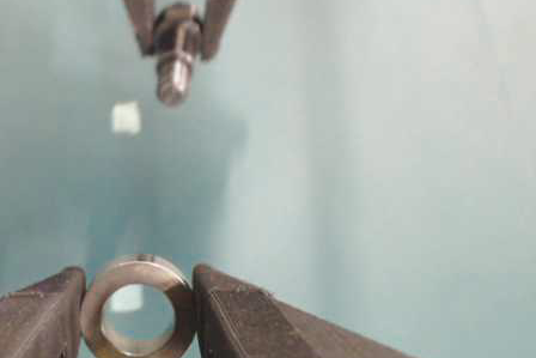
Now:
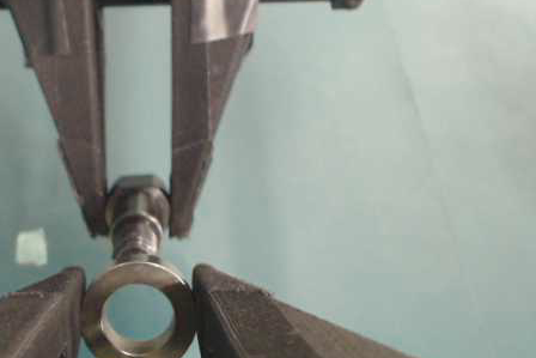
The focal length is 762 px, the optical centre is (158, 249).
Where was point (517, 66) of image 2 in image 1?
out of view
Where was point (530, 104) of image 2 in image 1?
out of view
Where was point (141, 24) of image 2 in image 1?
out of view
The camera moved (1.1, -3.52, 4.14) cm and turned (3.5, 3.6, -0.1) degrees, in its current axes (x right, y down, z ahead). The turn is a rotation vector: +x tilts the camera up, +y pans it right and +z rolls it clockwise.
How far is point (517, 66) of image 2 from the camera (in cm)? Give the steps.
In image 1: out of view, so can't triangulate
Estimated depth ≈ 41.0 cm
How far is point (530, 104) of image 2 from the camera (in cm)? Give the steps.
In image 1: out of view, so can't triangulate
Estimated depth ≈ 39.2 cm
